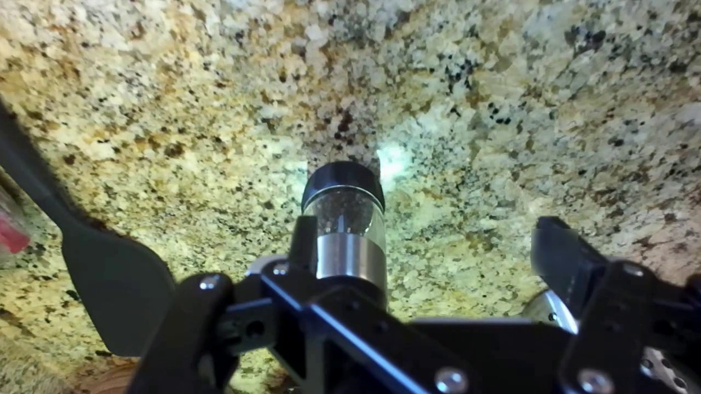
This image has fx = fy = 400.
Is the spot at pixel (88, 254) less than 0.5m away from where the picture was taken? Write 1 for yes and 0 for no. 1
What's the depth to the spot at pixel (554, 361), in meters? about 0.084m
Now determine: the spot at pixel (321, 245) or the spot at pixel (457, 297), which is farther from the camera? the spot at pixel (457, 297)
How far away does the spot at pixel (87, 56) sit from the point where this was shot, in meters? about 0.250m
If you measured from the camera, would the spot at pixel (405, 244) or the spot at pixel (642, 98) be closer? the spot at pixel (642, 98)
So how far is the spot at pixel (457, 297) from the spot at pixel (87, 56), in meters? about 0.362m
